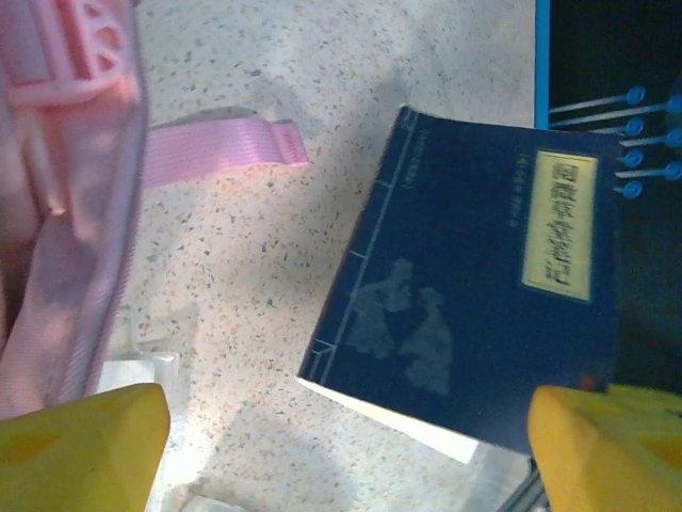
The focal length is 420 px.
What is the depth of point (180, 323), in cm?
20.4
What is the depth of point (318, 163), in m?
0.262
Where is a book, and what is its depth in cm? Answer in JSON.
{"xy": [480, 309], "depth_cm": 19.5}
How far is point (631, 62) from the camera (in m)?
0.482
